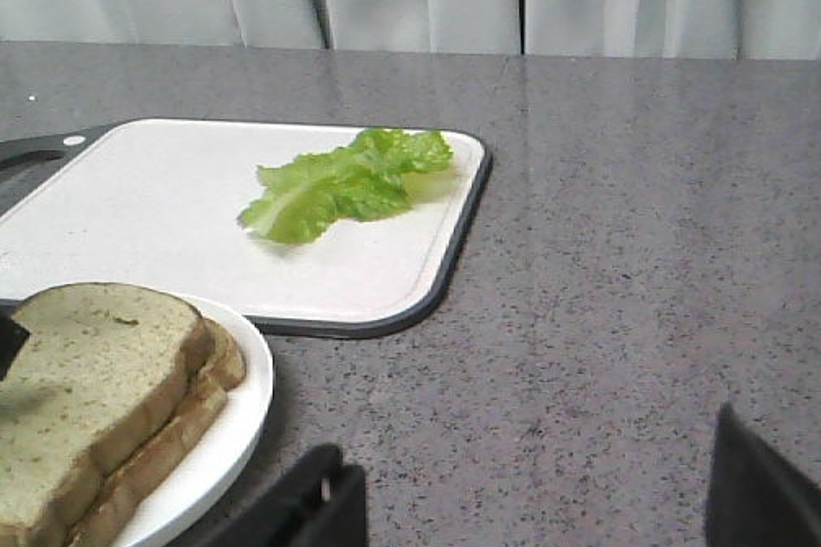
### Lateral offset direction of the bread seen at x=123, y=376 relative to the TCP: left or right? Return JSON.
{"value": "left"}

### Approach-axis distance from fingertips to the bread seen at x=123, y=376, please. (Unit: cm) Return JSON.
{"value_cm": 21.7}

